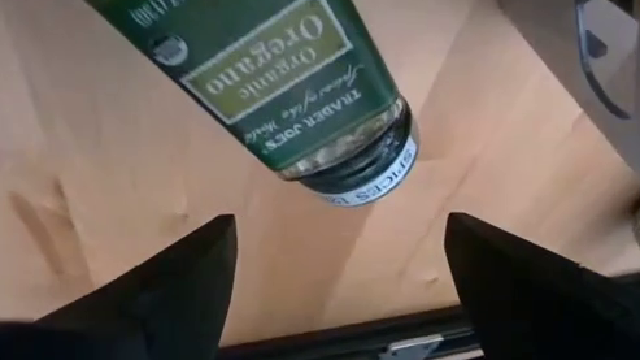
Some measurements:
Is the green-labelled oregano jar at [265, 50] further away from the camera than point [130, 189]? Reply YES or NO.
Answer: NO.
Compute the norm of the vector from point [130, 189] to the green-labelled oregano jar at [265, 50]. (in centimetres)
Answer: Close to 10.9 centimetres.
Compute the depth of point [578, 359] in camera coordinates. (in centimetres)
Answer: It's about 6.5 centimetres away.
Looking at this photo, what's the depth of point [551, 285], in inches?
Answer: Roughly 2.7 inches from the viewpoint.
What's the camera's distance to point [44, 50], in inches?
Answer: Roughly 4.6 inches.
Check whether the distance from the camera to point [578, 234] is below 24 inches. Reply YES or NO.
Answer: YES.
